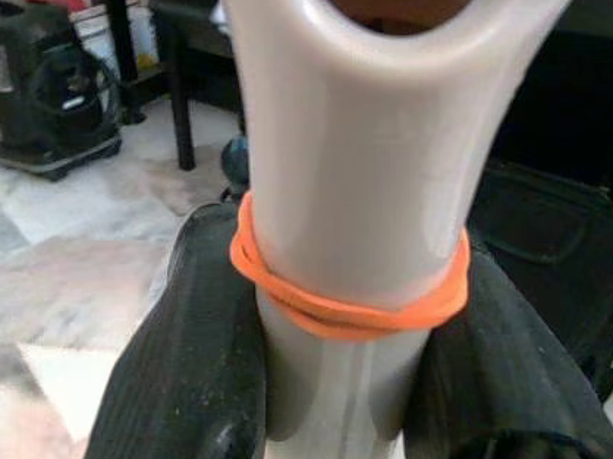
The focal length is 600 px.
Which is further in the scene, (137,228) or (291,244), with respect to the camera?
(137,228)

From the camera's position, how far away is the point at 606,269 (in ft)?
2.996

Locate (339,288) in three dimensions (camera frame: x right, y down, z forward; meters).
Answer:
(0.003, 0.006, 0.059)

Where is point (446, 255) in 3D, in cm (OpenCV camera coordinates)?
(1.4, 0.3, 6.0)

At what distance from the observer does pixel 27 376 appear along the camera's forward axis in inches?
39.85

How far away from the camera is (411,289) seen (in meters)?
0.060

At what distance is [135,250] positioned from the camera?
126.9cm

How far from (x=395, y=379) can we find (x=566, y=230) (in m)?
1.000

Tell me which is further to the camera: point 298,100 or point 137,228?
point 137,228

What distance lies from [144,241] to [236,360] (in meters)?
1.276

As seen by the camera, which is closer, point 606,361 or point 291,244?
point 291,244

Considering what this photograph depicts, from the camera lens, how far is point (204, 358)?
0.062 m

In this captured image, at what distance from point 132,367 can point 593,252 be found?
989 millimetres

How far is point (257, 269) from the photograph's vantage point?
0.061 meters

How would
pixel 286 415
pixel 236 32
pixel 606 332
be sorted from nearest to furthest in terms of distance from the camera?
pixel 236 32
pixel 286 415
pixel 606 332

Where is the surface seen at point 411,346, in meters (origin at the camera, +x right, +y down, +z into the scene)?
(0.011, 0.013, 0.067)

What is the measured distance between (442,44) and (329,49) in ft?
0.034

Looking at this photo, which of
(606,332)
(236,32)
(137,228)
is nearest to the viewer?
(236,32)

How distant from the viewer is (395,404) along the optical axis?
0.246 ft

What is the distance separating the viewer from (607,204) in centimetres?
102.3

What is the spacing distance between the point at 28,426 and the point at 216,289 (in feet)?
3.327

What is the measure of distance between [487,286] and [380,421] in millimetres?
21

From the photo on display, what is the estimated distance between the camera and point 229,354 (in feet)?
0.207
